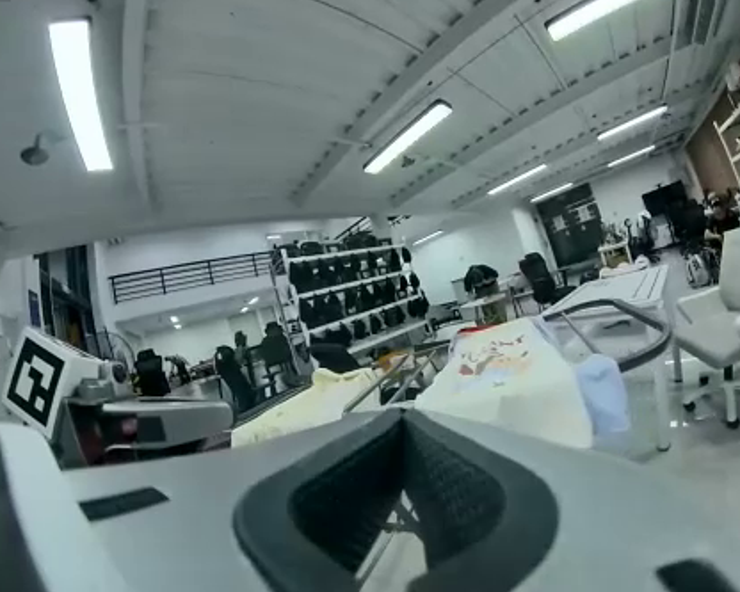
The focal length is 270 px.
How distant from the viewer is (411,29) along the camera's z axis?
1.41 metres

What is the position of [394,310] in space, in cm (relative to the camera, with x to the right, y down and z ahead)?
(34.7, 20.9, 388.7)

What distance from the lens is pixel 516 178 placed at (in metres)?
4.04

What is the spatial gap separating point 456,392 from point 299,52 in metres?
2.24

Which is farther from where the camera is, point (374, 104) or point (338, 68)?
point (374, 104)

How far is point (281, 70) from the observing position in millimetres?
1582

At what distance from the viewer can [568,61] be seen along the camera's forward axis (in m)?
1.74

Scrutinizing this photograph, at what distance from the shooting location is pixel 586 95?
208.1 cm

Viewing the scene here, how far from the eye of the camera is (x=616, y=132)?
8.769ft

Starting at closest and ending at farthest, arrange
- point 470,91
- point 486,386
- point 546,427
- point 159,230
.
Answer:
point 546,427 < point 486,386 < point 470,91 < point 159,230

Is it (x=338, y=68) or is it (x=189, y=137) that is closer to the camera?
(x=338, y=68)

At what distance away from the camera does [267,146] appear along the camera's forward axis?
97.35 inches

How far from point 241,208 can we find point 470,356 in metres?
3.57

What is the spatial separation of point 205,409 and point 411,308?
13.080ft

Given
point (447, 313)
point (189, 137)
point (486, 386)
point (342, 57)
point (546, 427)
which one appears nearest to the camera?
point (546, 427)

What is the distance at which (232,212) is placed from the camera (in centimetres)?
325.5

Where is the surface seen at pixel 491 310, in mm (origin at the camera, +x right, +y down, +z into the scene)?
(1599, 203, 3296)

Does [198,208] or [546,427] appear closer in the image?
[546,427]

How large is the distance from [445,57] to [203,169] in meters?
2.56

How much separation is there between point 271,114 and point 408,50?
1.29 metres

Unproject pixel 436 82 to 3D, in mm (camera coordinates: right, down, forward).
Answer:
(589, -2029, 2040)

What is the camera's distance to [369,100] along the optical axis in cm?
216.1

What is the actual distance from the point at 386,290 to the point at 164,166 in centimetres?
310.5
